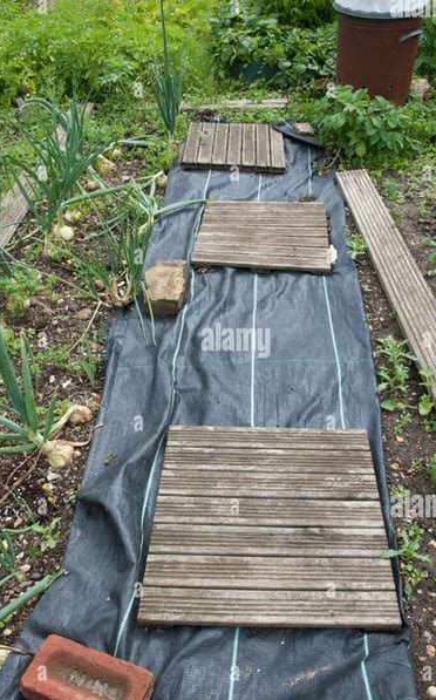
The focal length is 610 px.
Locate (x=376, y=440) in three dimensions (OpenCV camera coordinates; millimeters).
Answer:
(634, 360, 2421)

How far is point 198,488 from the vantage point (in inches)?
89.0

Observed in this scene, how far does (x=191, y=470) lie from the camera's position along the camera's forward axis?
232cm

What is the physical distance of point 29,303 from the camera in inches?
124

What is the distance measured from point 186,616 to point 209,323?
4.91ft

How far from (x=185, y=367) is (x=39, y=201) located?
1.24 meters

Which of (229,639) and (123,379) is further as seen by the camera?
(123,379)

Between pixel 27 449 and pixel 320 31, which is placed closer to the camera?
pixel 27 449

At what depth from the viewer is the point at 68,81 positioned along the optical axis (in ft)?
17.0

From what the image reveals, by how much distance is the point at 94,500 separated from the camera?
2.21 m

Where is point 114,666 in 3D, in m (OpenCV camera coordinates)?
(-0.30, 0.91, 1.74)

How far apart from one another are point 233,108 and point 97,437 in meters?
3.55

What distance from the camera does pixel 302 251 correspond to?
3.45 meters

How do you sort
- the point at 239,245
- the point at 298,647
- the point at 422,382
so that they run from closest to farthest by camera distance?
the point at 298,647, the point at 422,382, the point at 239,245

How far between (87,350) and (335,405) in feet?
3.88

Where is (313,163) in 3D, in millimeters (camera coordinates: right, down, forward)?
(676, -1314, 4361)

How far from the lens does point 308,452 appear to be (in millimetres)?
2373

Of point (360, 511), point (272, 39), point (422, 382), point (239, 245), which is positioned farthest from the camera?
point (272, 39)

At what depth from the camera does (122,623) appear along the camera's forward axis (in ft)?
6.24

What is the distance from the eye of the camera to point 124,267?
3.31 m

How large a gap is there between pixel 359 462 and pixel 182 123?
10.9 feet

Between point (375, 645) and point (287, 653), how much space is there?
0.87 feet

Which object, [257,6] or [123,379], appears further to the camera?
[257,6]
